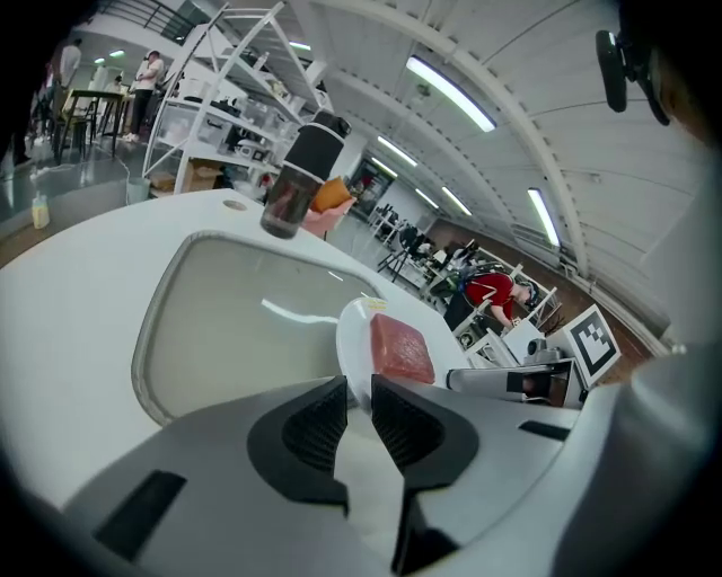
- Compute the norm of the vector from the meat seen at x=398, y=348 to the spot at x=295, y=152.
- 13.4 inches
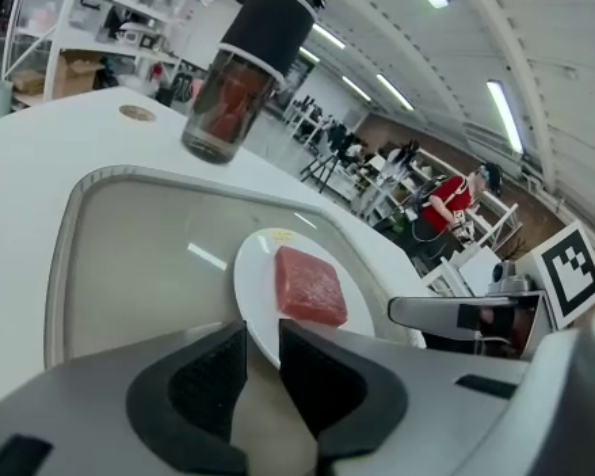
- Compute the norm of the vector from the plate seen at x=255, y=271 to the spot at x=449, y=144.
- 227.7 inches
